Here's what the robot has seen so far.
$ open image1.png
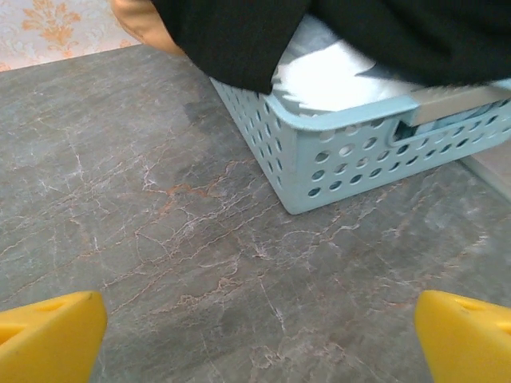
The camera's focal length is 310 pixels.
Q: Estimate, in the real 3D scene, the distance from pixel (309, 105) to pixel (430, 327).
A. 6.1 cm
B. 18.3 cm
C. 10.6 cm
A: C
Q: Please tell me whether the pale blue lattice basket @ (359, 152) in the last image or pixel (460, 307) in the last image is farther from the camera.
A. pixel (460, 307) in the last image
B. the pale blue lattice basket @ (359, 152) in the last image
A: B
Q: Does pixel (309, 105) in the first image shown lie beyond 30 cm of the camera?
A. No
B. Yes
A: A
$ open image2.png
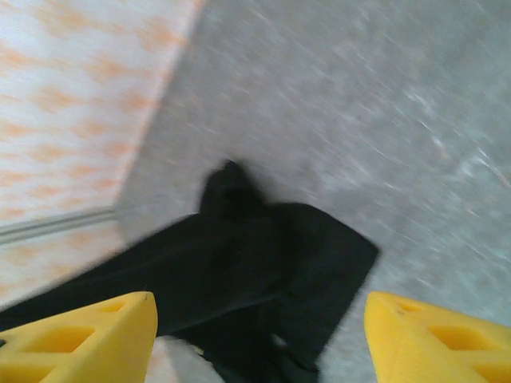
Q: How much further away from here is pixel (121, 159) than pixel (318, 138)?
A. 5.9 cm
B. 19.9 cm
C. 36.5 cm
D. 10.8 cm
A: C
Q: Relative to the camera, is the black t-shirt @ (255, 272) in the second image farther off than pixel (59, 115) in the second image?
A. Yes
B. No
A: B
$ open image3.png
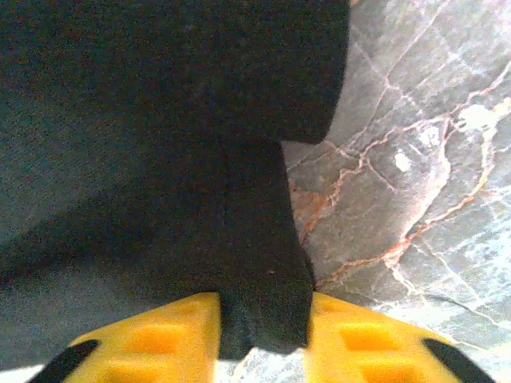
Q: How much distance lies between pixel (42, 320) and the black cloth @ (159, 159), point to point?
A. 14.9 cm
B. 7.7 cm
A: B
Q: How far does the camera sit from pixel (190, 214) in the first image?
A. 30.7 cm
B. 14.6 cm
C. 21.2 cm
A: C
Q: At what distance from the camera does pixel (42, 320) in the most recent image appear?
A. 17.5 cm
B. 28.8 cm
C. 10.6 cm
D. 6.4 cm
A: C
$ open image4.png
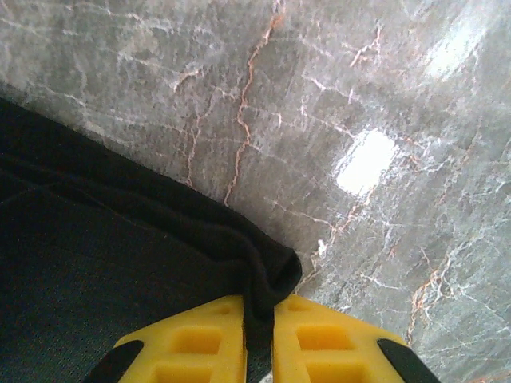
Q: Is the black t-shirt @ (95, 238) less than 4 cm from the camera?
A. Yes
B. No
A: B
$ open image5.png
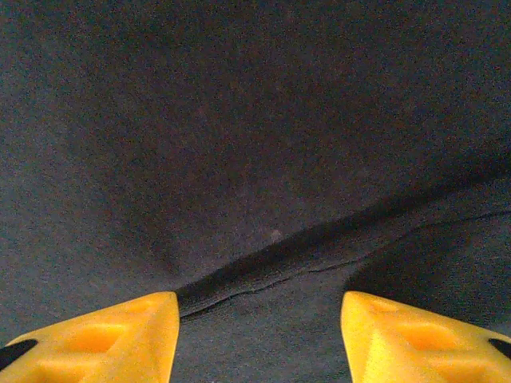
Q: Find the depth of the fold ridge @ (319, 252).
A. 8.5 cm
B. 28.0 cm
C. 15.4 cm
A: A
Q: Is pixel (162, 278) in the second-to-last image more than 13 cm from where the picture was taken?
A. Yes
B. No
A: B
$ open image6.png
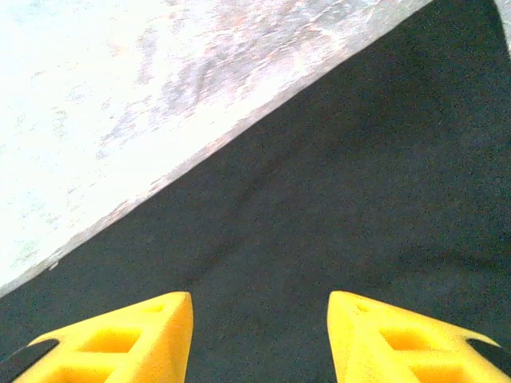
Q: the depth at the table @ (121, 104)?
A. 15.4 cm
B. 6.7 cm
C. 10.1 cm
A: A
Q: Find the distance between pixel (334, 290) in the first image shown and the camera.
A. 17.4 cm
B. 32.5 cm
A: A
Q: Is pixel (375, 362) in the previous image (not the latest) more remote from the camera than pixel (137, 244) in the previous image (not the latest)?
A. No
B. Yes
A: A
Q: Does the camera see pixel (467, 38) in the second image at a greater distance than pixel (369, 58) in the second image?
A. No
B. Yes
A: A
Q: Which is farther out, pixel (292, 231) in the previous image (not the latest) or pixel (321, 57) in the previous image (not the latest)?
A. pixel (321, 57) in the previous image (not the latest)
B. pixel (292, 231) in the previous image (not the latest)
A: B
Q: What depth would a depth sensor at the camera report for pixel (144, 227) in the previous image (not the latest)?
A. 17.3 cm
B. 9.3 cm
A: B
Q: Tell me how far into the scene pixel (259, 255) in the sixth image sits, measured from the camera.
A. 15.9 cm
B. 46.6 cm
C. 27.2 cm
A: A
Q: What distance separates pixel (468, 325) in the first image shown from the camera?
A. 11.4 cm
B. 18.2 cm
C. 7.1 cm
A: C
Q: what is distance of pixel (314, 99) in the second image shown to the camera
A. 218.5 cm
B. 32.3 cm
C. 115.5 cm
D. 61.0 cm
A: B
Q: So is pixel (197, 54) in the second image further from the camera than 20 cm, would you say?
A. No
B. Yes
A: B
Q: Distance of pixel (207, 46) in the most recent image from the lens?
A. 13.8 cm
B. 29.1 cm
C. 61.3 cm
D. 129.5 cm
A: A
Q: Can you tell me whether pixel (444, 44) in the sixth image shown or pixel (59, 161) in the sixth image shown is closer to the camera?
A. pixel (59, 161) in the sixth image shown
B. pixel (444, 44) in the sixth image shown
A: B
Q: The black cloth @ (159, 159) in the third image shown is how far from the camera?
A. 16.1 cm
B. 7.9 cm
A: B
